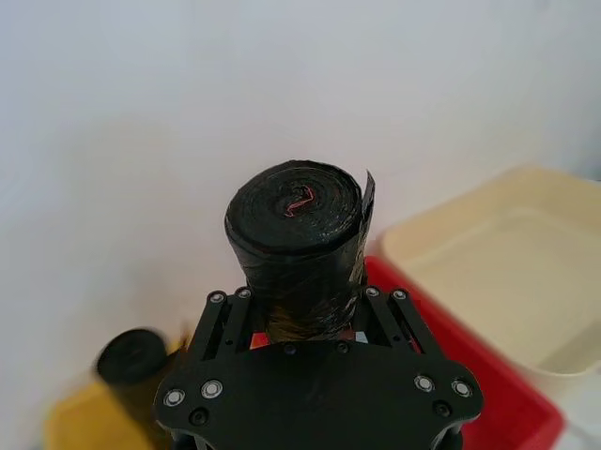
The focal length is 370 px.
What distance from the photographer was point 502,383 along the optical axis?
0.327 metres

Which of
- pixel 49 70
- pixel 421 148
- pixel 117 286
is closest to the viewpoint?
pixel 49 70

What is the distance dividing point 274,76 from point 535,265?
1.477 feet

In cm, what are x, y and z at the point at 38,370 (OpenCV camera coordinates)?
(-23.1, 12.5, 32.2)

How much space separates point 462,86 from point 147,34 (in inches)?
13.46

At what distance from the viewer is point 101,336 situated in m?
0.338

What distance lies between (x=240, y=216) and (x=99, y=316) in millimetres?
277

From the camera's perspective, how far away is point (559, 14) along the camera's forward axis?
0.451 metres

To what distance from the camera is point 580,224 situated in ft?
1.846

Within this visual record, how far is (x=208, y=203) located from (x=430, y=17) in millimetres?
279

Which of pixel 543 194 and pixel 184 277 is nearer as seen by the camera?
pixel 184 277

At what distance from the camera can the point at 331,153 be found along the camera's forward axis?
37.2 cm

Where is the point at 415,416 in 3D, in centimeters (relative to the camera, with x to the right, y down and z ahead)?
(2.8, 4.7, 9.1)

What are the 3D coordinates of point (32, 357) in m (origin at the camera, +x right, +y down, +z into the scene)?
(-0.229, 0.110, 0.313)

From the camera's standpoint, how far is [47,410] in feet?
1.137

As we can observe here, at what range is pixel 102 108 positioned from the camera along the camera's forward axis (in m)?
0.252

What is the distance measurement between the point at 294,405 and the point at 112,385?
0.190 m

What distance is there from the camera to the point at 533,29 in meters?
0.441

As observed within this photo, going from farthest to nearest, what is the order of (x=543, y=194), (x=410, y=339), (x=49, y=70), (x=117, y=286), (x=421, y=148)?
(x=543, y=194)
(x=421, y=148)
(x=117, y=286)
(x=49, y=70)
(x=410, y=339)

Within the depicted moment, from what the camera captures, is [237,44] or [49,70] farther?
[237,44]

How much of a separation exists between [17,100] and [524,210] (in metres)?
0.674

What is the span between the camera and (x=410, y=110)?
0.401 meters

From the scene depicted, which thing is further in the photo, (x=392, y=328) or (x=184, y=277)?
(x=184, y=277)
